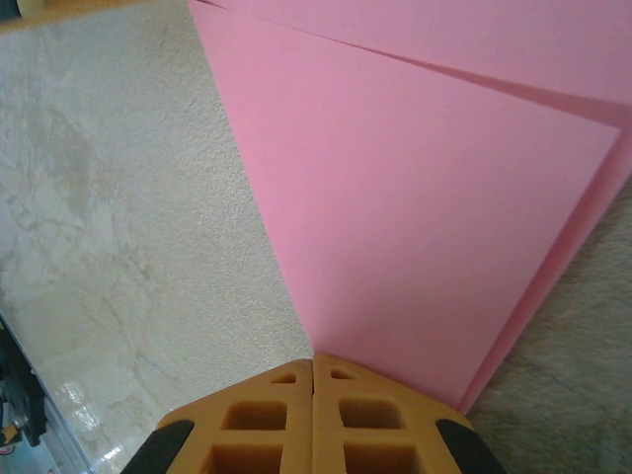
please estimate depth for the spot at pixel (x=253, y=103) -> approx. 0.089 meters
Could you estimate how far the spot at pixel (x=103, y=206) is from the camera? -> approx. 0.153 meters
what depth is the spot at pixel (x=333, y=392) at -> approx. 0.073 meters
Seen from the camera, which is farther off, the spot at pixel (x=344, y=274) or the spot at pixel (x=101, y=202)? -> the spot at pixel (x=101, y=202)
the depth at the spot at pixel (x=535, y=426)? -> approx. 0.064 meters
